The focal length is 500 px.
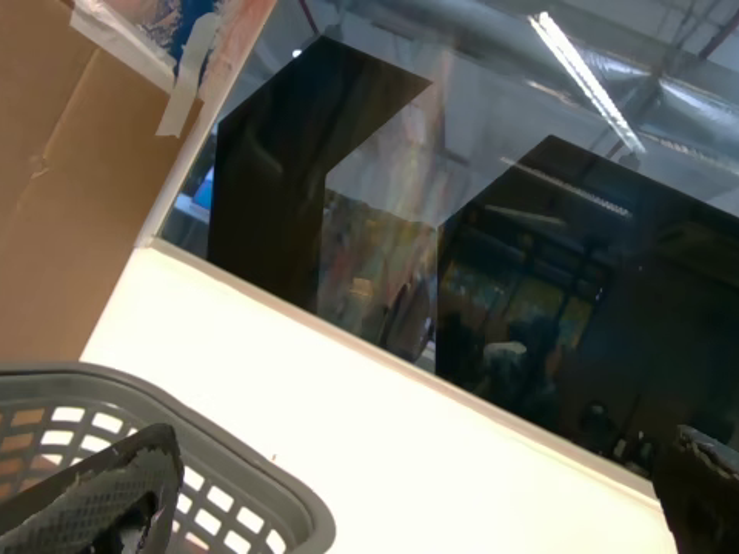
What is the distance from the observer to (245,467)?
0.46 meters

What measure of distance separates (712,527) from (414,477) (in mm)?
692

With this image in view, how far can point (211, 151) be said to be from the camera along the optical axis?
2.772 feet

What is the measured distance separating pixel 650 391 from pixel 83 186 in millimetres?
838

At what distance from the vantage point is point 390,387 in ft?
2.42

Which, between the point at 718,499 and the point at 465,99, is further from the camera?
the point at 465,99

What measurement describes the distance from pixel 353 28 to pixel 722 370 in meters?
0.79

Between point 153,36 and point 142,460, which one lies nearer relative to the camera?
point 142,460

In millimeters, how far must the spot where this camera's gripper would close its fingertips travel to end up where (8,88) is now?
603

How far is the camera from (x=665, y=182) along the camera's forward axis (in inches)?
28.86

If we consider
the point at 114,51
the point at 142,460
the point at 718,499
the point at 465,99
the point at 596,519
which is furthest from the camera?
the point at 465,99

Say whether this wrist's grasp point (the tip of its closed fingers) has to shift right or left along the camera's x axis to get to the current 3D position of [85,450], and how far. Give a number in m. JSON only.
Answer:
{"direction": "left", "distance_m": 0.278}

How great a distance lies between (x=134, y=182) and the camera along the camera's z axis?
74.0 cm

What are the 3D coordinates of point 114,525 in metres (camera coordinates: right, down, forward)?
(-0.042, 0.041, 0.086)

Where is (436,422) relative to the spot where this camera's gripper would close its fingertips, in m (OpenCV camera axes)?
(0.091, 0.178, 0.627)

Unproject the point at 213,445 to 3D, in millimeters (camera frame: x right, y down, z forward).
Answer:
(-141, 154, 469)

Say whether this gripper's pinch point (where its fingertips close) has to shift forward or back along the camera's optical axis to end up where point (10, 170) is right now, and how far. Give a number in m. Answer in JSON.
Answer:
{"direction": "forward", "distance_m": 0.472}

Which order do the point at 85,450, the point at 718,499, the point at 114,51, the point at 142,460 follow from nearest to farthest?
the point at 718,499 → the point at 142,460 → the point at 85,450 → the point at 114,51

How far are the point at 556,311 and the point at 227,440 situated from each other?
0.51 meters

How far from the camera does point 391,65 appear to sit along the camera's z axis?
31.84 inches

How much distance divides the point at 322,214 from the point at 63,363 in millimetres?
433

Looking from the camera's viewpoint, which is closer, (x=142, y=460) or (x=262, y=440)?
(x=142, y=460)

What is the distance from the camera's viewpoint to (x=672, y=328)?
71.8cm

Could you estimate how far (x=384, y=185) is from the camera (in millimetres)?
802

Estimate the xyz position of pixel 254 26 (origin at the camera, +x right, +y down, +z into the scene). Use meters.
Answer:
(-0.179, -0.395, 0.805)

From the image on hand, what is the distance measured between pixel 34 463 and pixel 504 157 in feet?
2.28

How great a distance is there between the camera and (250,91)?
840mm
